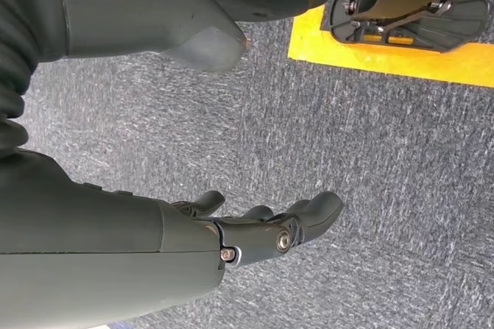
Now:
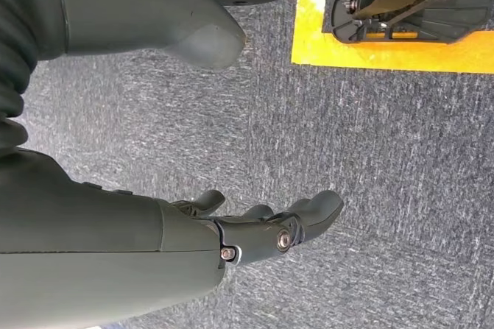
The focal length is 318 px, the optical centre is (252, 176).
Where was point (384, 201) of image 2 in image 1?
[368, 201]
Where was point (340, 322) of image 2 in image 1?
[317, 314]
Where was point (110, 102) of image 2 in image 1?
[103, 81]
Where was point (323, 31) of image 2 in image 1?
[321, 28]
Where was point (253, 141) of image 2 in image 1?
[245, 133]
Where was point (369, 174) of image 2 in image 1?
[355, 174]
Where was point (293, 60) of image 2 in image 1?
[289, 55]
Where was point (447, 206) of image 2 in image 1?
[427, 210]
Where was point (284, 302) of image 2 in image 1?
[265, 291]
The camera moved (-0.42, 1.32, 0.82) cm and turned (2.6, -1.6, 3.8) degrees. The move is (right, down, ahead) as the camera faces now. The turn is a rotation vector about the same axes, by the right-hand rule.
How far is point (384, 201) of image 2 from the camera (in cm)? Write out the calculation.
In image 1: (368, 201)
Lens distortion: small
Without the rotation = (368, 201) rotated by (-2.6, 1.6, -3.8) degrees = (381, 208)
Disparity in y = 208 - 201 = 7 px, too small to triangulate
Estimated depth: about 57.1 cm
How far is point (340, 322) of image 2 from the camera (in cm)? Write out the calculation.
In image 1: (317, 314)
Lens distortion: small
Without the rotation = (317, 314) rotated by (-2.6, 1.6, -3.8) degrees = (338, 327)
Disparity in y = 327 - 322 = 5 px, too small to triangulate
Estimated depth: about 66.9 cm
